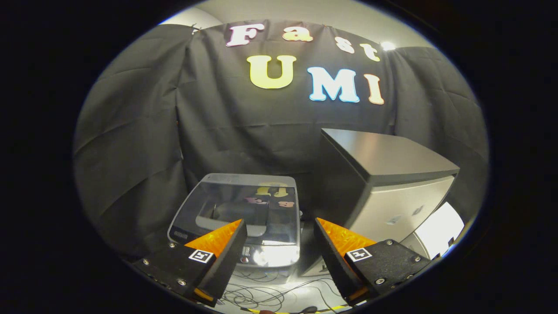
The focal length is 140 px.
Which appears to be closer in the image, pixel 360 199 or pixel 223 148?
pixel 360 199

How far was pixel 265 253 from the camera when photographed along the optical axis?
0.874 ft

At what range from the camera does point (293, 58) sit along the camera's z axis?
0.724m

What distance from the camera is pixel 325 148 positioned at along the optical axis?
390 mm

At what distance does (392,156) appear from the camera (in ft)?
0.741

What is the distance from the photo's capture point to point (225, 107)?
0.776 metres

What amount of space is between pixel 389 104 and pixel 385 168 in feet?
3.735

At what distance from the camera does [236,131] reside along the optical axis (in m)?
0.841

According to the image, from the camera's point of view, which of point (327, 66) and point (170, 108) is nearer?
point (170, 108)

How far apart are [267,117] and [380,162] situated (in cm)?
77.3

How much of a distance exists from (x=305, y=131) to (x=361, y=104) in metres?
0.497

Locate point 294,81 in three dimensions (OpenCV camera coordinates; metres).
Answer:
(0.081, -0.616, 0.795)

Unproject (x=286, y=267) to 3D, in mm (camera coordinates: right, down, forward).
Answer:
(10, 262, 228)

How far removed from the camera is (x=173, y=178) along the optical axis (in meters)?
0.660

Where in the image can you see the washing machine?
(237, 217)

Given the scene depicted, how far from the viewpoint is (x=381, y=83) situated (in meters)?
0.772

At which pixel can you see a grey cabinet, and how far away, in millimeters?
(392, 182), 169 millimeters

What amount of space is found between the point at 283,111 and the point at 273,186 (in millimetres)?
593
